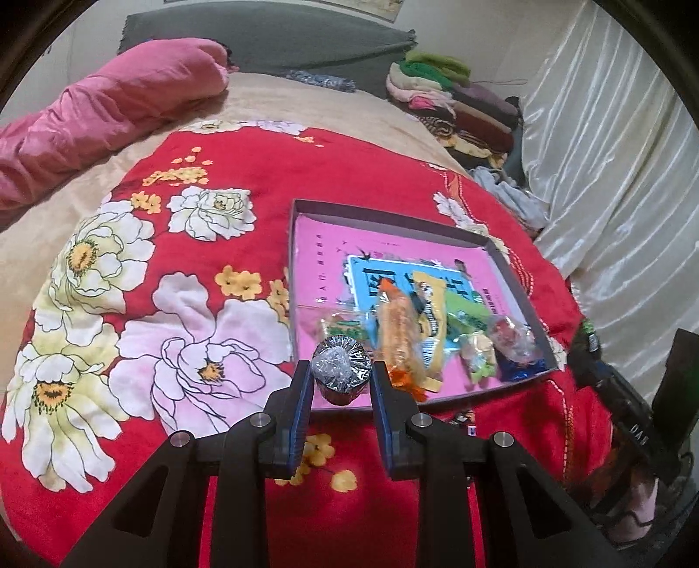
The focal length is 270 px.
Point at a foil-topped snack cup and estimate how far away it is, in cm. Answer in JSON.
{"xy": [342, 368], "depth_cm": 11.0}
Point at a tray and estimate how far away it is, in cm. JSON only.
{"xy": [437, 230], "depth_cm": 35.2}
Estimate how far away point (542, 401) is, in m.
0.24
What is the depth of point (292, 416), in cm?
8.1
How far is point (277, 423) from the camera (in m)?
0.08
